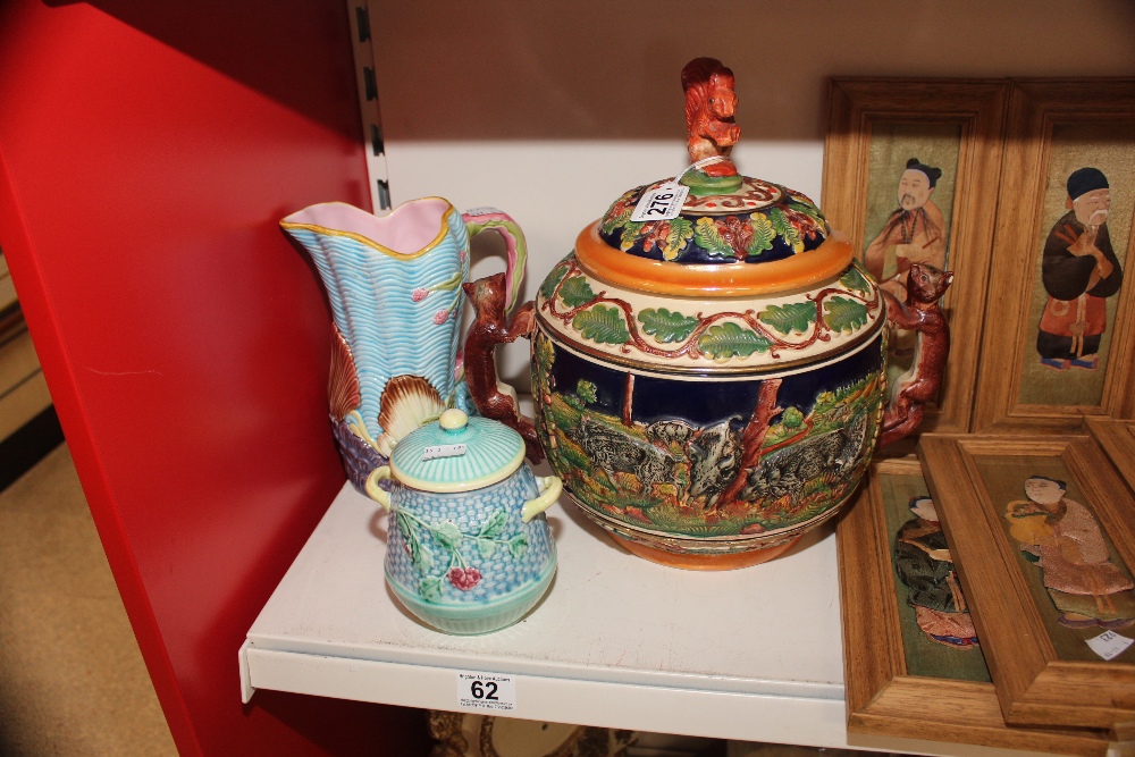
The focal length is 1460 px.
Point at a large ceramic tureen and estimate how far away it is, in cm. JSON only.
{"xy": [709, 358], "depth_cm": 88.6}
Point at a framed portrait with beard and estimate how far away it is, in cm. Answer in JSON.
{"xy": [921, 204], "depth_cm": 107.4}
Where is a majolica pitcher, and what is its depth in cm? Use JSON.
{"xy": [396, 313], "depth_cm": 103.9}
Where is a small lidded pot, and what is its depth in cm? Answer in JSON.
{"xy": [467, 526], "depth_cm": 92.9}
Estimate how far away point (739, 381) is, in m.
0.885
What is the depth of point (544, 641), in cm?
96.6
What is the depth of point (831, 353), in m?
0.901
